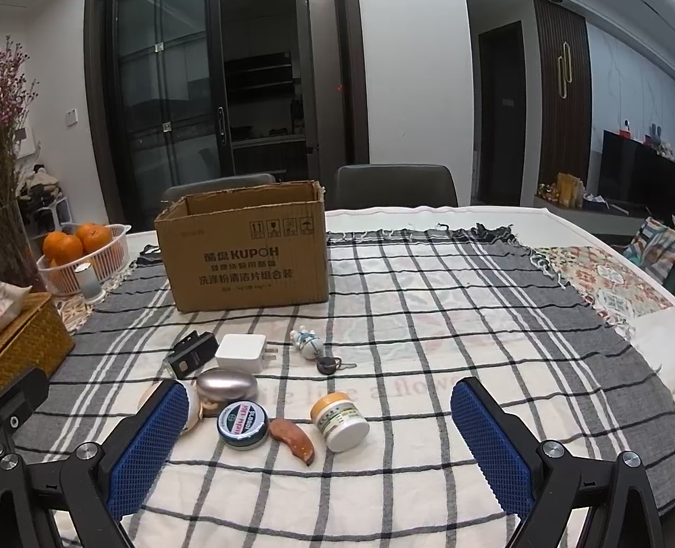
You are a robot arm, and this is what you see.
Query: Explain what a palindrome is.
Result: A palindrome is a word or phrase that reads the same forwards and backwards, such as "level".
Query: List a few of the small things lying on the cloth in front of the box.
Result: White charger, black adapter, figurine keychain, round tin, capped jar
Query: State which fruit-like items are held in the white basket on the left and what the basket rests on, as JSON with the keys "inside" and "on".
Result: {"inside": "oranges", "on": "table"}
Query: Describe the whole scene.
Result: A table covered with a checked, fringed cloth holds a cardboard box, a basket of oranges and a group of small objects. Two gripper fingers with blue textured pads reach in from the bottom of the view. Behind the table are dark chairs, a glass sliding door and other parts of a home.
Query: Tell me the distance from the camera to the spot at (454, 218). Give it in cm. Reply in plain English.
Result: From the viewpoint of this photo, the spot at (454, 218) is 79.5 centimetres away.
Query: How far away from the viewer does the open cardboard box at pixel (250, 263) sit, in cm? Reply in plain English.
Result: Looking through the camera, the open cardboard box at pixel (250, 263) is about 42.4 centimetres away.
